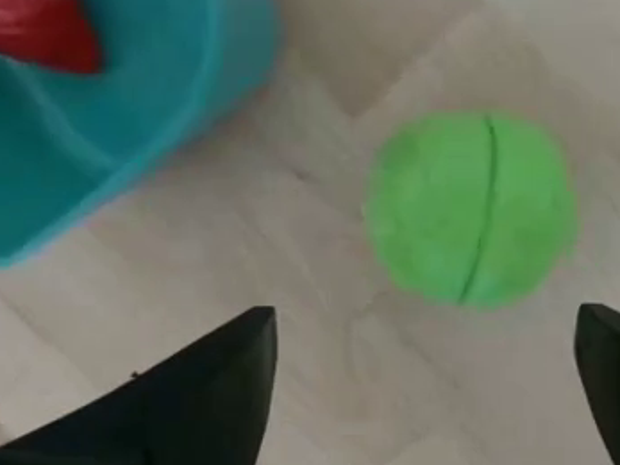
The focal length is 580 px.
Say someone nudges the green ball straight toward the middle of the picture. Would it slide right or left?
left
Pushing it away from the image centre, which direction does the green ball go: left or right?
right
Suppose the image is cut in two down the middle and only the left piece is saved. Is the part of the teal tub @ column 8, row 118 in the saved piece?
yes
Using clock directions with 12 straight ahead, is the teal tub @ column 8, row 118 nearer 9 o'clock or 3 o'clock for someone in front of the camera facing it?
3 o'clock
